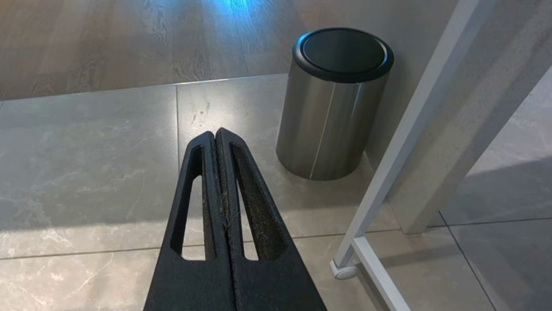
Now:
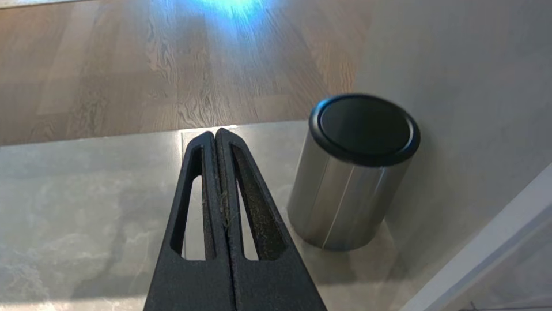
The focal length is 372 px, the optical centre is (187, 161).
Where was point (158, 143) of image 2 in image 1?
[153, 95]
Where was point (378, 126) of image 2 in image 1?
[356, 52]
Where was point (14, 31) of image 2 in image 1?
[14, 2]
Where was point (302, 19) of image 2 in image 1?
out of view
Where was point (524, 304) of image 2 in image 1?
[491, 220]
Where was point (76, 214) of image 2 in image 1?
[76, 156]
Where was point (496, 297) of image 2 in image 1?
[467, 215]
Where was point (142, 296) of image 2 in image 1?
[138, 221]
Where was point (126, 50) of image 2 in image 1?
[123, 17]
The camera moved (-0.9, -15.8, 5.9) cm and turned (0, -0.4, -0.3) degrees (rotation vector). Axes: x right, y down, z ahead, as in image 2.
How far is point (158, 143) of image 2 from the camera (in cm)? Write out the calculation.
In image 1: (153, 95)
Lens distortion: small
Corrected for the turn = (153, 95) rotated by (0, 0.4, 0.3) degrees = (156, 95)
Parallax in y = 95 - 143 = -48 px
Pixels from centre = 95 - 161 = -66 px
Depth = (focal length * move down - pixels from centre * move ahead) / parallax = (372 * (-15.8) - (-66) * 5.9) / (-48) = (-5877.6 - (-389.4)) / (-48) = -5488.2 / (-48) = 114.3 cm
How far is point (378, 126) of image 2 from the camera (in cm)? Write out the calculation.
In image 1: (356, 52)
Lens distortion: small
Corrected for the turn = (356, 52) rotated by (0, 0.4, 0.3) degrees = (360, 53)
Parallax in y = 53 - 126 = -73 px
Pixels from centre = 53 - 161 = -108 px
Depth = (focal length * move down - pixels from centre * move ahead) / parallax = (372 * (-15.8) - (-108) * 5.9) / (-73) = (-5877.6 - (-637.2)) / (-73) = -5240.4 / (-73) = 71.8 cm
